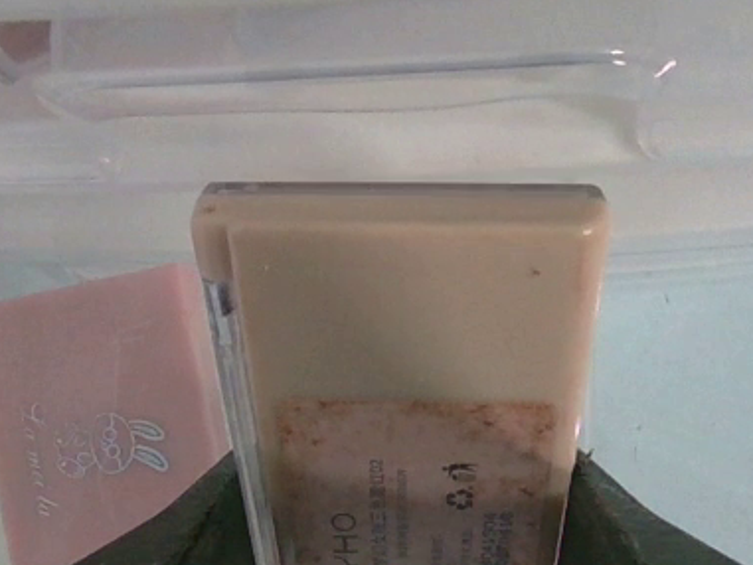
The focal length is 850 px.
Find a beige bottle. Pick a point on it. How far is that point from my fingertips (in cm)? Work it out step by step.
Where the fingertips would meet: pixel (410, 462), depth ≈ 14.9 cm
Beige bottle: pixel (400, 297), depth ≈ 9.7 cm
Ahead = object depth − fingertip depth = 9.7 − 14.9 = -5.2 cm
Right of the fingertips ≈ -0.1 cm
Down from the fingertips ≈ -2.5 cm
Straight-line distance = √(ahead² + right² + down²) = √((-5.2)² + (-0.1)² + (-2.5)²) = 5.8 cm
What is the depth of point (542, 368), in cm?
10.3
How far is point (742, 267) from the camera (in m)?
0.26
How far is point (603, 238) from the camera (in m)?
0.09
